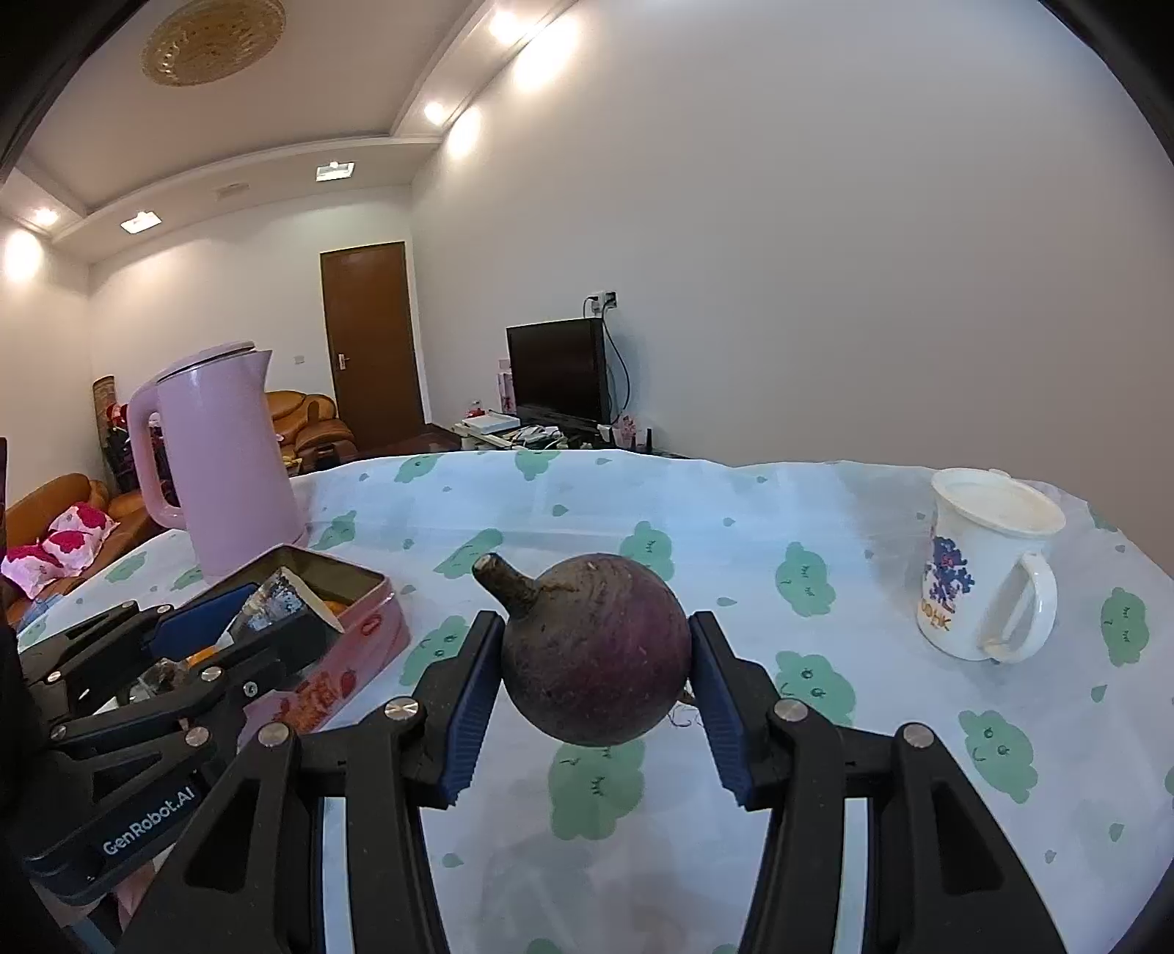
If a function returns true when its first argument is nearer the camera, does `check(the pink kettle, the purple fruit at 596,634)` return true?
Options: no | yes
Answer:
no
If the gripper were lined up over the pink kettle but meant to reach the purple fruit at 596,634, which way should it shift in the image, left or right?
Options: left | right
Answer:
right
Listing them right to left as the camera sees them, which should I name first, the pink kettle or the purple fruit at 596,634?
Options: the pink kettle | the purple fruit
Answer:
the purple fruit
